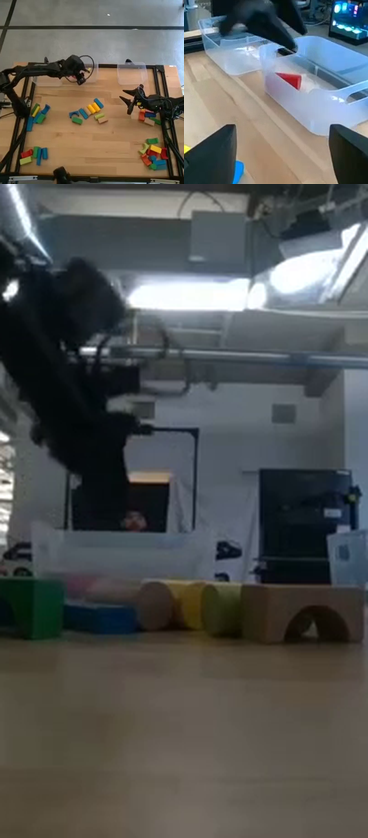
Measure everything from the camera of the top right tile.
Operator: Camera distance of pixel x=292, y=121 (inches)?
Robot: 16.0 inches
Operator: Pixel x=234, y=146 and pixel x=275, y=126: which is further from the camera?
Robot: Pixel x=275, y=126
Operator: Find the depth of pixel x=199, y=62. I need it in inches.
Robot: 23.8 inches
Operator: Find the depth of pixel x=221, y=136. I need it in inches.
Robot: 3.5 inches
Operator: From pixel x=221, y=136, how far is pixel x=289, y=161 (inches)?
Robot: 10.0 inches
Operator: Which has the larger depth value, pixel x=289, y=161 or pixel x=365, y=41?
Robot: Pixel x=365, y=41
